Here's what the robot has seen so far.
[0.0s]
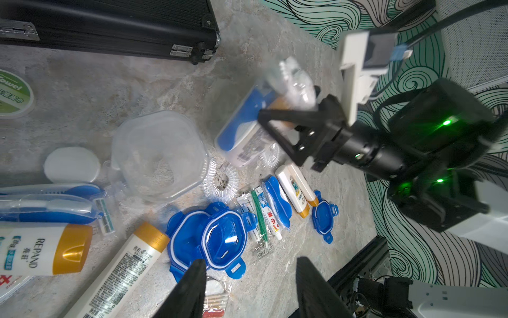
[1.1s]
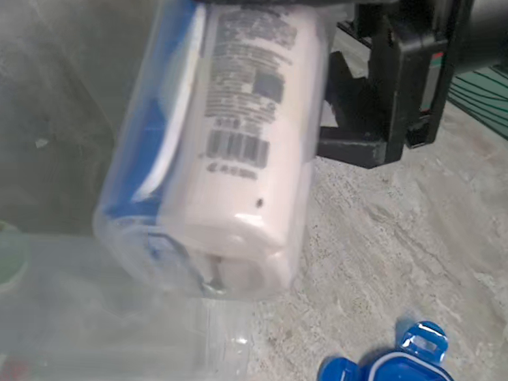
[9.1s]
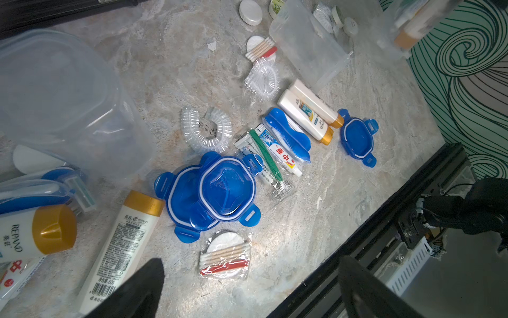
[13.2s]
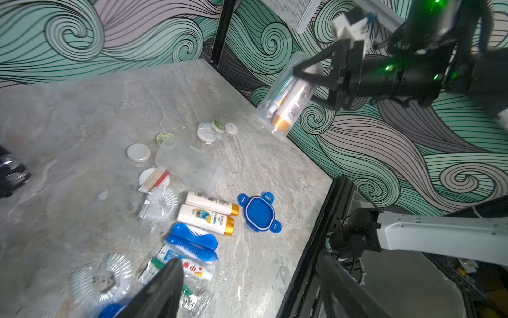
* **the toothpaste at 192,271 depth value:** 0.325 meters
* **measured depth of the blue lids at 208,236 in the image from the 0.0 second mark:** 0.277 meters
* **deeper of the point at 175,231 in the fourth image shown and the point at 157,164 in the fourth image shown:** the point at 157,164 in the fourth image shown
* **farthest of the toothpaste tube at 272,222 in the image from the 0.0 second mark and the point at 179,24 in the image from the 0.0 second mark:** the toothpaste tube at 272,222 in the image from the 0.0 second mark
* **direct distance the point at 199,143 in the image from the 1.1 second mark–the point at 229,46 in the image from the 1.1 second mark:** 0.038 meters
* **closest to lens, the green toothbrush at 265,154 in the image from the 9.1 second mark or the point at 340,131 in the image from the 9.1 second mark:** the green toothbrush at 265,154 in the image from the 9.1 second mark
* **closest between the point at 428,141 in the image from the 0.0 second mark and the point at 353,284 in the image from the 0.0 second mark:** the point at 428,141 in the image from the 0.0 second mark
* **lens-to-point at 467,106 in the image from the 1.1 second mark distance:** 0.563 meters
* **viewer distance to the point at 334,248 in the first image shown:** 0.486 meters
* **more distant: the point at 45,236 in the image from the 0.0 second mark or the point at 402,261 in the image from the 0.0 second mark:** the point at 402,261 in the image from the 0.0 second mark
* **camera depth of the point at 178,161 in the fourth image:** 0.447 meters
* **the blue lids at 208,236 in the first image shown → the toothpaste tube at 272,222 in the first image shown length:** 0.135 meters
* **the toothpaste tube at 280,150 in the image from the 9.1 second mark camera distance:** 0.302 meters
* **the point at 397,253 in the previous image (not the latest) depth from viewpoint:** 0.366 meters
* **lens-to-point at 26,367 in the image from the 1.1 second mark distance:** 0.242 meters
